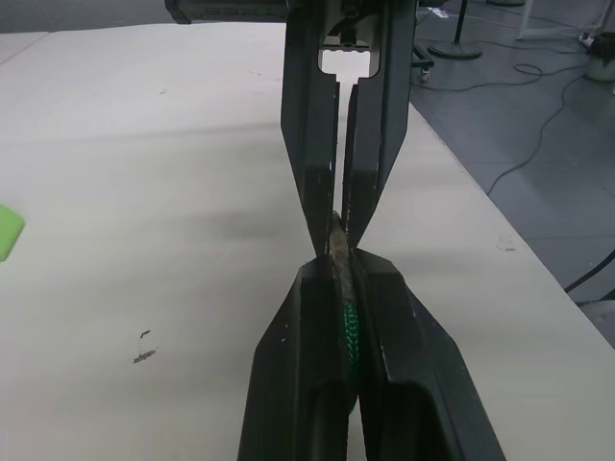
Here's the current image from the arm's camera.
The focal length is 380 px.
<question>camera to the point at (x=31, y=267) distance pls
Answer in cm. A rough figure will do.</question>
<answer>17 cm from the camera.</answer>
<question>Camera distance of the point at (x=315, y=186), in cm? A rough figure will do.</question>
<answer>I'd estimate 10 cm.</answer>
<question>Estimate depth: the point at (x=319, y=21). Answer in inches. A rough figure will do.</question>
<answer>About 4 in.</answer>
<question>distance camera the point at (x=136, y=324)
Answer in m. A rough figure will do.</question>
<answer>The depth is 0.14 m.</answer>
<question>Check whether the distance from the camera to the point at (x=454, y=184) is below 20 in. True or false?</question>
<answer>true</answer>
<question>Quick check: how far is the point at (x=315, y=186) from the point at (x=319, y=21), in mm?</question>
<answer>Straight line: 46 mm.</answer>
